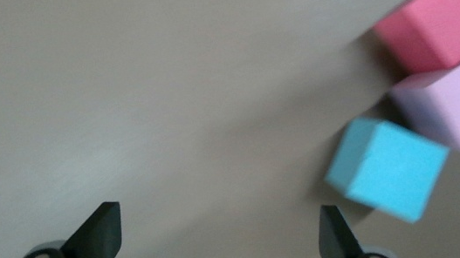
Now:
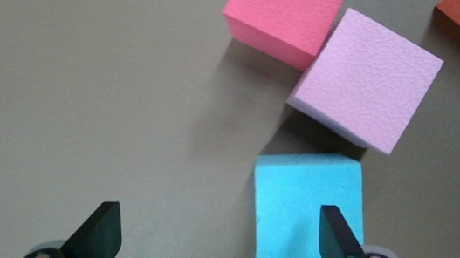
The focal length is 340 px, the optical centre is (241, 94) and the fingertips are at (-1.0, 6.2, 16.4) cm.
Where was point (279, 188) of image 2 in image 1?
[388, 144]
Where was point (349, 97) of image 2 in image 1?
out of view
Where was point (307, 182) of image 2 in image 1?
[408, 148]
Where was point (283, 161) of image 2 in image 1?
[396, 128]
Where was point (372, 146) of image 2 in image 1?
[457, 142]
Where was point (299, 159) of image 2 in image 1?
[406, 132]
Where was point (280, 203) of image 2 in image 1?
[387, 153]
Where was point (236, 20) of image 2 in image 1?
[405, 16]
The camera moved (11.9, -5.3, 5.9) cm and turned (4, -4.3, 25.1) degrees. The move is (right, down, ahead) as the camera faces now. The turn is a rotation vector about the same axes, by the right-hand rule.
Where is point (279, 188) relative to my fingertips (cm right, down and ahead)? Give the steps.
In image 1: (388, 144)
Lens distortion: small
With the camera's turn undone = (388, 144) rotated by (-4, 4.3, -25.1) degrees = (433, 94)
Parallax in x = 433 - 279 = 154 px
Pixels from centre = 433 - 241 = 192 px
Depth = (focal length * move right - pixels from centre * move ahead) / parallax = (340 * 11.9 - 192 * 5.9) / 154 = (4046 - 1132.8) / 154 = 2913.2 / 154 = 18.9 cm
Right of the camera = (x - centre x) * depth / focal length = (279 - 241) * 18.9 / 340 = 2.1 cm
Down from the camera = (y - centre y) * depth / focal length = (188 - 94) * 18.9 / 340 = 5.2 cm
Offset = (right, down, depth) - fingertips = (2.1, 5.2, 18.9) - (-1.0, 6.2, 16.4) = (3.1, -1.0, 2.5) cm
Between the fingers? no
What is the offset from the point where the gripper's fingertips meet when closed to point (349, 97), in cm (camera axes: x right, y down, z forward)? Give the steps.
In image 1: out of view, so can't triangulate
Depth ~ 18.5 cm
Right of the camera = (x - centre x) * depth / focal length = (349 - 241) * 18.5 / 340 = 5.9 cm
Down from the camera = (y - centre y) * depth / focal length = (97 - 94) * 18.5 / 340 = 0.2 cm
Offset = (right, down, depth) - fingertips = (5.9, 0.2, 18.5) - (-1.0, 6.2, 16.4) = (6.9, -6.0, 2.1) cm
Between the fingers? no
